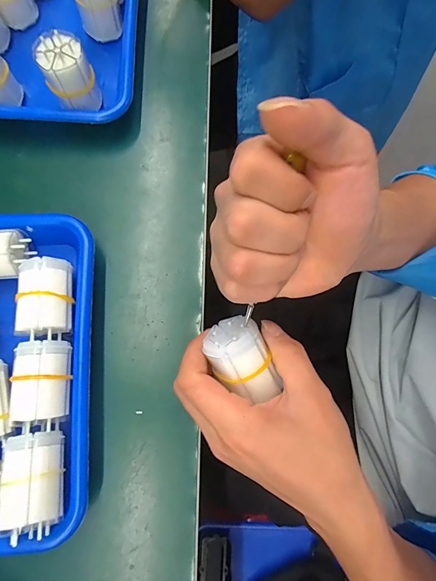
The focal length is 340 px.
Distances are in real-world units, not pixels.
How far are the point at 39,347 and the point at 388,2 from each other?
0.580 m

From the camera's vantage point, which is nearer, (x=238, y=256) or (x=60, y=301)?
(x=238, y=256)

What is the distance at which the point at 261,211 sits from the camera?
150 mm

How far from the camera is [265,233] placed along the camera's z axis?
0.502ft

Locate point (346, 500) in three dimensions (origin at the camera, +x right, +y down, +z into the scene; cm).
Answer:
(7.5, 12.4, 19.7)

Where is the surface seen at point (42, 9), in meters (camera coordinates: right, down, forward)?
(-0.184, -0.294, 0.351)

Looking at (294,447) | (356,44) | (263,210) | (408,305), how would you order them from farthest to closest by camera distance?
(356,44), (408,305), (294,447), (263,210)

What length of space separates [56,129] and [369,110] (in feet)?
1.762

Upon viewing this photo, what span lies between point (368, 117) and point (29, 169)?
0.577 meters

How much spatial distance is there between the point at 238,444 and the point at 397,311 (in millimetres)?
271

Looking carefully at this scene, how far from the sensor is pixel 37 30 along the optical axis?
1.141 feet

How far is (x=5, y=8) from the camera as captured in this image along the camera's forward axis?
0.321 meters

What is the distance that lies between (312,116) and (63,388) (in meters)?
0.240

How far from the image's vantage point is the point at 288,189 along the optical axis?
0.147 meters

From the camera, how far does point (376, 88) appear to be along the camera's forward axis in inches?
22.32

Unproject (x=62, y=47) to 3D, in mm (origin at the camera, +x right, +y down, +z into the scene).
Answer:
(-125, -196, 271)

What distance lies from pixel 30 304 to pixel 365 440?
1.201 feet

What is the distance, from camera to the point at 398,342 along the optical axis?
0.373m

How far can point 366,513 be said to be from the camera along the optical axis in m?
0.201

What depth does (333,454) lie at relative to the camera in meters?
0.196

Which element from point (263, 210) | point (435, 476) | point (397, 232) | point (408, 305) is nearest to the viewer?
point (263, 210)

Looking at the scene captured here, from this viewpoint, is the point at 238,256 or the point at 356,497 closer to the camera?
the point at 238,256

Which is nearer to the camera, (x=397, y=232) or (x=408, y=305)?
(x=397, y=232)
